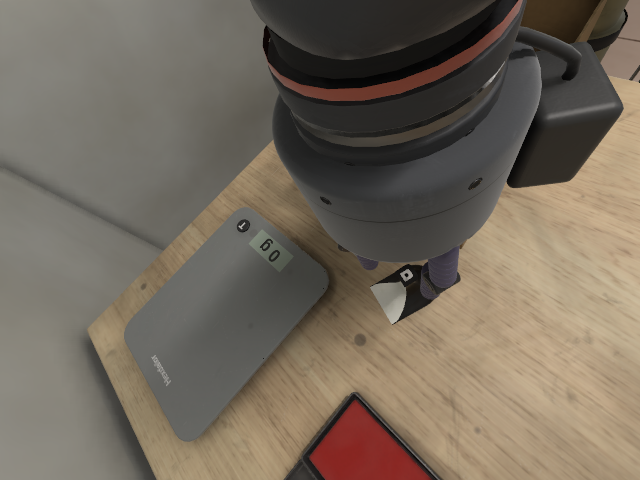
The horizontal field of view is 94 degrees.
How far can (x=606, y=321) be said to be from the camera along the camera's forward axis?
247mm

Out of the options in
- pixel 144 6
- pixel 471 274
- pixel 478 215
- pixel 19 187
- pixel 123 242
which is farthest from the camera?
pixel 123 242

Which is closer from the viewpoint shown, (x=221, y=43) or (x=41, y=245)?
(x=41, y=245)

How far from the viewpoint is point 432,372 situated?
267mm

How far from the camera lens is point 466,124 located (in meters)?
0.074

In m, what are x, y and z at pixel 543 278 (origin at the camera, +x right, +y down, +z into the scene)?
(0.205, 0.035, 0.273)

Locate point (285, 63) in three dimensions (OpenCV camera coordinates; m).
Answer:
(-0.009, -0.047, 0.078)

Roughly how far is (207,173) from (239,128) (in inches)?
7.60

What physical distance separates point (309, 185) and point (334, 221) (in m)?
0.020

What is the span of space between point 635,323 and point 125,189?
42.07 inches

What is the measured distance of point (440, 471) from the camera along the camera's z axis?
237 millimetres

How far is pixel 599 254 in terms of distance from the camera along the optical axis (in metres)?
0.268

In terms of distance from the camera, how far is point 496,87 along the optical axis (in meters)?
0.075

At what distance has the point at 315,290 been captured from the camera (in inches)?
12.29

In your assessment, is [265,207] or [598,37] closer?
[265,207]

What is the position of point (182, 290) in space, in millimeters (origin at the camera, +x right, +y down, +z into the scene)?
(-167, 61, 361)

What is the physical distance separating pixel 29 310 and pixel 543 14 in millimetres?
718

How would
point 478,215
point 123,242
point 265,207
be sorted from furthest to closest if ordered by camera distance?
point 123,242, point 265,207, point 478,215

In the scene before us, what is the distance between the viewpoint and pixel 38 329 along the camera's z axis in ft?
1.187

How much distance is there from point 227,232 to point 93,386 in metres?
0.239

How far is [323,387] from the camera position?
28.7 centimetres

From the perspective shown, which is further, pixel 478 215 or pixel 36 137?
pixel 36 137

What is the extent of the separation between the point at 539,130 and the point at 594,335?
250mm
